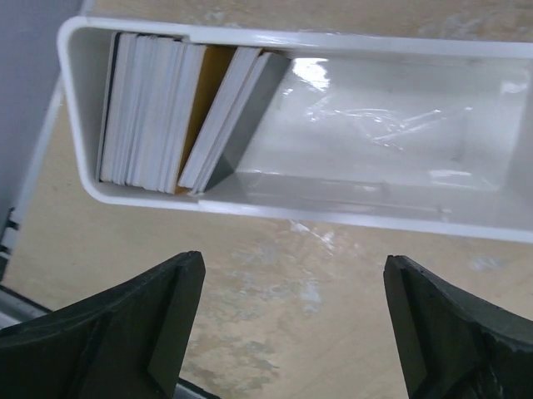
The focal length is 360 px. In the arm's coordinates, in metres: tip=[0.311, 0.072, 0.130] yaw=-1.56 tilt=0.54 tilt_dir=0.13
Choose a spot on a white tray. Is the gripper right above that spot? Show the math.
White tray: pixel (432, 136)
Where the gripper would land: (303, 218)
Gap right in the picture ≈ 0.080 m
Gap up in the picture ≈ 0.039 m
Picture right, in the arm's axes = (cos(yaw), sin(yaw)) = (cos(-1.56), sin(-1.56)) = (0.011, -1.000)
Picture up, in the arm's axes = (-sin(yaw), cos(yaw)) = (1.000, 0.011)
Move = gap right * picture right + gap up * picture up = 0.080 * (0.011, -1.000) + 0.039 * (1.000, 0.011) = (0.040, -0.080) m
Target = tip + move = (0.311, 0.072) + (0.040, -0.080) = (0.351, -0.008) m
Distance to move = sqrt(0.040^2 + (-0.080)^2) = 0.089 m
Lined up (within 0.02 m)? 0.089 >= 0.02, so no
